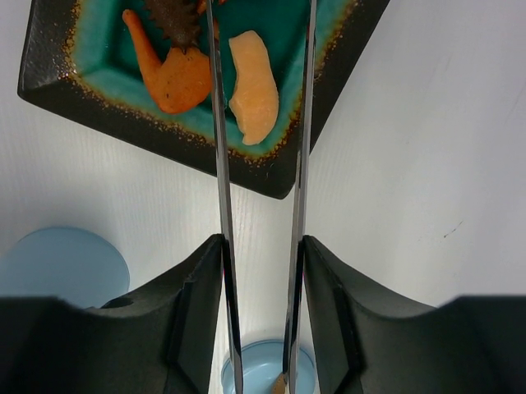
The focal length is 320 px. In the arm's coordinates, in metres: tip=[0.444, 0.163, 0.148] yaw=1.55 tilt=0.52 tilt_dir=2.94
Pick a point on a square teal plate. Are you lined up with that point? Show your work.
Square teal plate: pixel (49, 82)
Going straight down, the gripper lands at: (248, 173)
Gap right in the image ≈ -0.134 m
Gap up in the image ≈ 0.070 m
Image right, in the arm's axes = (cos(yaw), sin(yaw)) = (cos(1.55), sin(1.55)) = (0.021, 1.000)
Image up, in the arm's axes = (-sin(yaw), cos(yaw)) = (-1.000, 0.021)
Move = gap right * image right + gap up * image up = -0.134 * (0.021, 1.000) + 0.070 * (-1.000, 0.021) = (-0.073, -0.133) m
Goal = tip + move = (0.444, 0.163) + (-0.073, -0.133) = (0.371, 0.030) m
Distance to move = sqrt((-0.073)^2 + (-0.133)^2) = 0.152 m
Lined up (within 0.02 m)? 0.152 >= 0.02, so no
